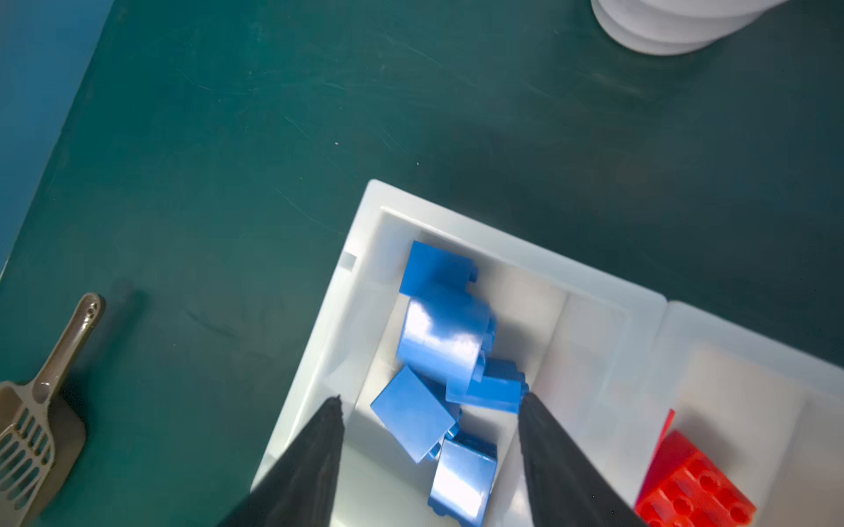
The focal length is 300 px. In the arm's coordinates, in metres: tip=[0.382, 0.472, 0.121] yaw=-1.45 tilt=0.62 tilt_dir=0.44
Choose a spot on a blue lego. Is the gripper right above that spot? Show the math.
Blue lego: pixel (464, 476)
Spot straight below the gripper: (445, 363)
Offset right in the picture: about 0.005 m
Offset up in the picture: about -0.064 m
Picture right, in the arm's axes = (cos(yaw), sin(yaw)) = (cos(-1.45), sin(-1.45)) = (0.121, -0.993)
Picture up, in the arm's axes = (-sin(yaw), cos(yaw)) = (0.993, 0.121)
Move = offset right * picture right + offset up * picture up = 0.005 * (0.121, -0.993) + (-0.064) * (0.993, 0.121) = (-0.063, -0.013) m
Target = tip + move = (0.382, 0.472) + (-0.063, -0.013) = (0.319, 0.459) m
Distance to move = sqrt((-0.063)^2 + (-0.013)^2) = 0.064 m
Lined up (within 0.02 m)? 0.064 >= 0.02, so no
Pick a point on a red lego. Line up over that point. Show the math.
Red lego: pixel (690, 496)
Spot straight below the gripper: (445, 363)
Offset right in the picture: about 0.114 m
Offset up in the picture: about -0.059 m
Picture right, in the arm's axes = (cos(yaw), sin(yaw)) = (cos(-1.45), sin(-1.45)) = (0.121, -0.993)
Picture up, in the arm's axes = (-sin(yaw), cos(yaw)) = (0.993, 0.121)
Move = offset right * picture right + offset up * picture up = 0.114 * (0.121, -0.993) + (-0.059) * (0.993, 0.121) = (-0.045, -0.120) m
Target = tip + move = (0.382, 0.472) + (-0.045, -0.120) = (0.337, 0.352) m
Distance to move = sqrt((-0.045)^2 + (-0.120)^2) = 0.128 m
Lined up already (within 0.02 m)? 0.128 >= 0.02, so no
